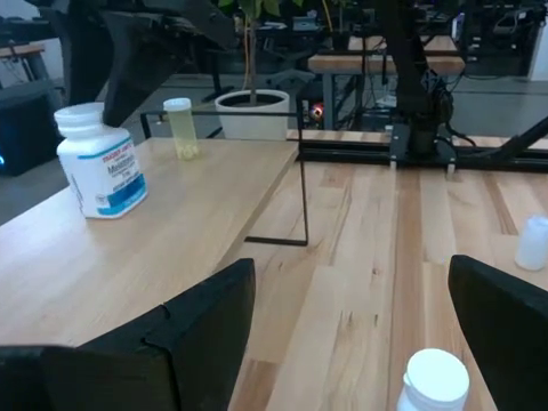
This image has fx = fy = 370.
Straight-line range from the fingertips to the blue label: 25 cm.
